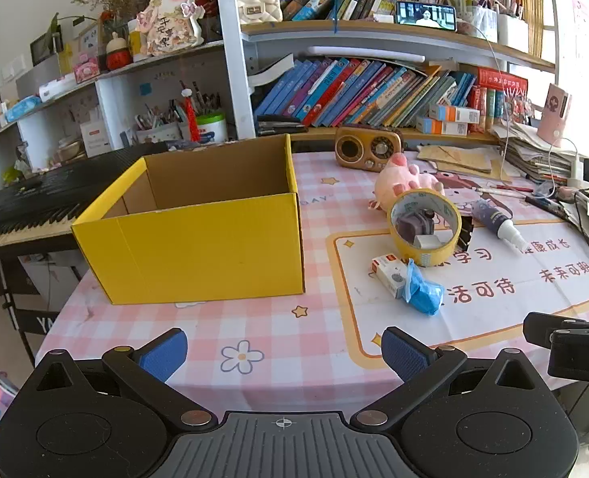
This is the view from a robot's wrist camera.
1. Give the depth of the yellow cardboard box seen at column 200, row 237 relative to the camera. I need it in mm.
Around 276 mm.
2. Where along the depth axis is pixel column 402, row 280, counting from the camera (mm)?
It's about 301 mm away.
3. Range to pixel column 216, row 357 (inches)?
Close to 10.1 in.
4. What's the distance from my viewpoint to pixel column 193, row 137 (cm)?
Around 70.4 cm.
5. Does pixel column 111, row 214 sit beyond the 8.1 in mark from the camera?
Yes.
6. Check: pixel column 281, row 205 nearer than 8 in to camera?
No.
